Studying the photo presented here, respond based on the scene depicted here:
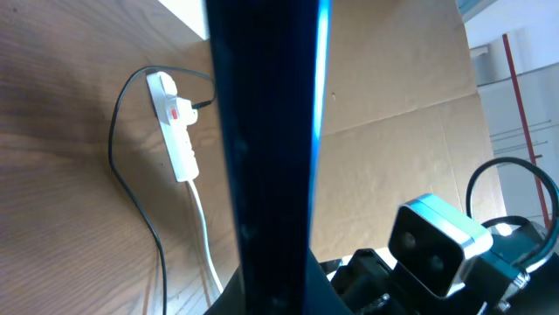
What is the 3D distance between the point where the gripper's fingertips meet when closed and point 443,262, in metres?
0.106

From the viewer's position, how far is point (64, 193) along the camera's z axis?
0.295 meters

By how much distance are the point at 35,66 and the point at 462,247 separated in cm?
41.3

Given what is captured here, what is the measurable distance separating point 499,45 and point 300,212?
10.736ft

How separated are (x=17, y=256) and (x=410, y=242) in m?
0.310

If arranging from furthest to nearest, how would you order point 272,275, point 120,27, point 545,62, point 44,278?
1. point 545,62
2. point 120,27
3. point 44,278
4. point 272,275

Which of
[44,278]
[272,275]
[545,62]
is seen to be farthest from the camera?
[545,62]

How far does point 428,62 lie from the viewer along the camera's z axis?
821 mm

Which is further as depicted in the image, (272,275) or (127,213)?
(127,213)

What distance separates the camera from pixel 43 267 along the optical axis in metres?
0.255

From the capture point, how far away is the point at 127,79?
18.12 inches

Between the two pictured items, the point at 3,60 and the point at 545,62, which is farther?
the point at 545,62

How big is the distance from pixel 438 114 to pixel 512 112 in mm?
2381

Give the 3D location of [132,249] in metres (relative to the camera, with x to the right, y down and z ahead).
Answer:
(-0.199, 0.122, 0.372)

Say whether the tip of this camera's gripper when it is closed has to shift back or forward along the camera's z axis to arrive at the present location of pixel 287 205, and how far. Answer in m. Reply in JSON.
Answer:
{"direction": "back", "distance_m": 0.036}

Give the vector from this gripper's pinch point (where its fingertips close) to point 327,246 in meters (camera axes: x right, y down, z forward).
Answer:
(0.157, 0.270, 0.880)

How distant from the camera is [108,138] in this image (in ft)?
1.250

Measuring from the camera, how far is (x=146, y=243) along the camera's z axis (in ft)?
1.322

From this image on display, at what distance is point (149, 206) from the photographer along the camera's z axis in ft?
1.423

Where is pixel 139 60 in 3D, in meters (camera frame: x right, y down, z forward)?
(-0.261, -0.176, 0.512)

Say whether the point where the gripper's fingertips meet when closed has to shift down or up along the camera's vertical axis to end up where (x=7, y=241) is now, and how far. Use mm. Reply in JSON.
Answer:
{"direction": "down", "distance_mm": 35}

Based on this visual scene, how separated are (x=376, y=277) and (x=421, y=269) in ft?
0.097

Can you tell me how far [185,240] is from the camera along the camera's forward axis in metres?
0.509

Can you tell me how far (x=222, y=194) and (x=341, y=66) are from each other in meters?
0.524

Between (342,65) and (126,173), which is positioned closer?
(126,173)

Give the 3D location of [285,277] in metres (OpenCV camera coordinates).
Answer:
(0.001, 0.029, 0.067)

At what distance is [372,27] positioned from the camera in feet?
2.747
